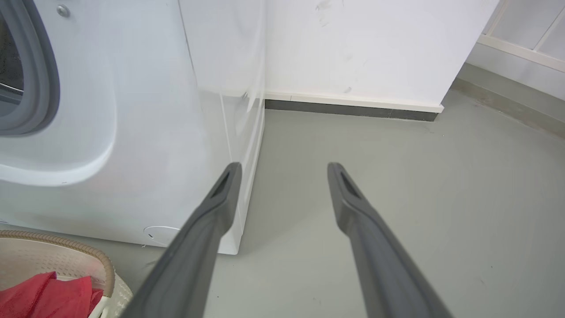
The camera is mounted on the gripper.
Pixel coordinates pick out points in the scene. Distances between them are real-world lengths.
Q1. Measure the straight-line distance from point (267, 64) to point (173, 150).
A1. 62.4 centimeters.

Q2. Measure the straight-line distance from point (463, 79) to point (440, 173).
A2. 69.5 centimeters.

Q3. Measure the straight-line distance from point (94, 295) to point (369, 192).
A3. 64.8 centimeters.

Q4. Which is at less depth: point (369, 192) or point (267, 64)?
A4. Point (369, 192).

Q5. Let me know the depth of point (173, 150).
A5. 23.6 centimeters.

